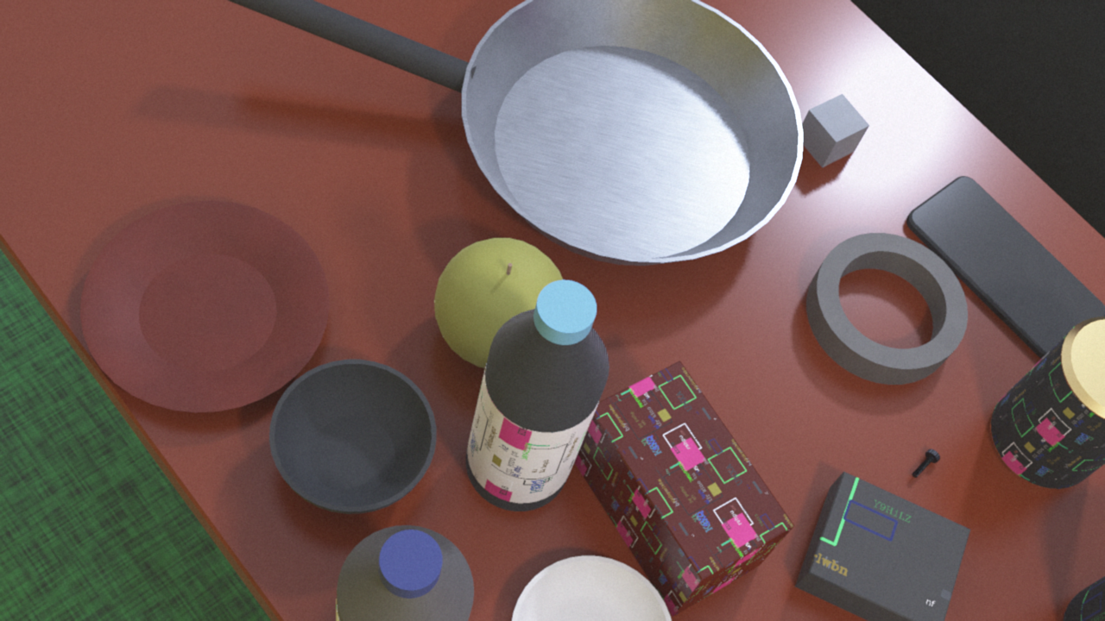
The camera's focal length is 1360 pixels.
[INFO] depth at the spot at (1047, 261) (centimeters): 97.6
[INFO] Distance (the plate @ (205, 306), the phone @ (1003, 264)) (centimeters): 55.3
[INFO] estimated 3D distance, the bolt @ (930, 458) to the can @ (1057, 412) (centimeters): 9.1
[INFO] line length the spot at (718, 108) to the spot at (948, 582) (centimeters): 38.2
[INFO] distance camera to the plate @ (205, 306) (centimeters): 86.8
[INFO] the bolt @ (930, 458) depth value (centimeters): 88.8
